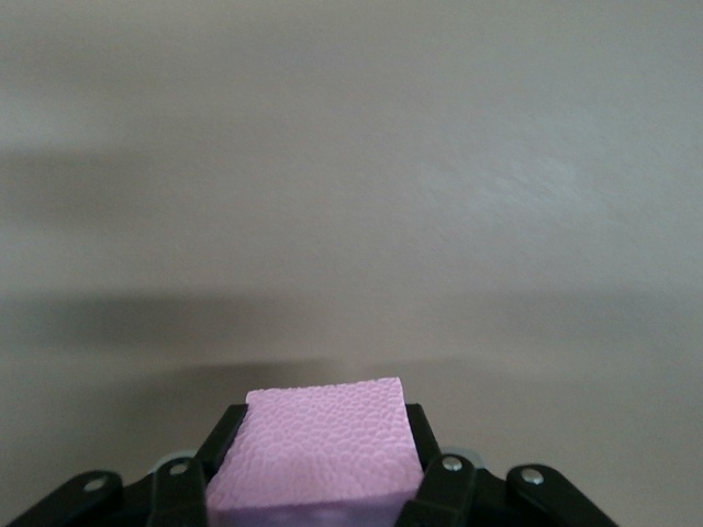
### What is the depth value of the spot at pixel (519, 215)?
It's roughly 25.9 cm from the lens.

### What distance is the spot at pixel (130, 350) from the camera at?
Close to 25.4 cm.

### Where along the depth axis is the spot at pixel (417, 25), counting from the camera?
The spot at pixel (417, 25) sits about 25.2 cm away.

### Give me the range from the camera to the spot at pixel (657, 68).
That's 25.7 cm.

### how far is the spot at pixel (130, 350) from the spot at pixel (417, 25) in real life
I get 26.0 cm.

